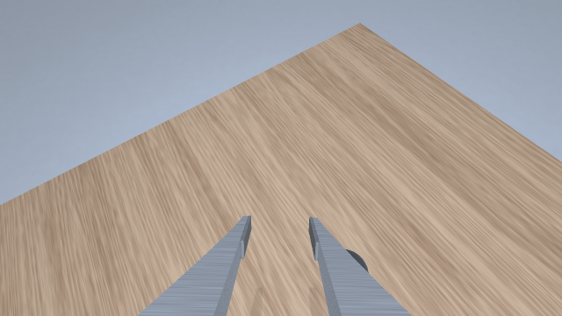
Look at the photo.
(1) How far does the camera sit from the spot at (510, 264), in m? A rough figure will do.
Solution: 0.25m.
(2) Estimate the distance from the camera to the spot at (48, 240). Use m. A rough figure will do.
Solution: 0.29m.
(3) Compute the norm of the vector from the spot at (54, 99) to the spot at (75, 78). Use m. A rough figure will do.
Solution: 0.22m.
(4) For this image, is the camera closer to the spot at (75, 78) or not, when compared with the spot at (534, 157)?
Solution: No.
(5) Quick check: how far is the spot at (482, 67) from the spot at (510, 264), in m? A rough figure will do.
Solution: 1.89m.
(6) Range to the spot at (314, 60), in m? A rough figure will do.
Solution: 0.41m.
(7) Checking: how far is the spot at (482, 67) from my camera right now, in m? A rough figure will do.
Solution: 1.60m.
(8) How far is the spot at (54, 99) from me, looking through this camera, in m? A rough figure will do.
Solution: 1.71m.
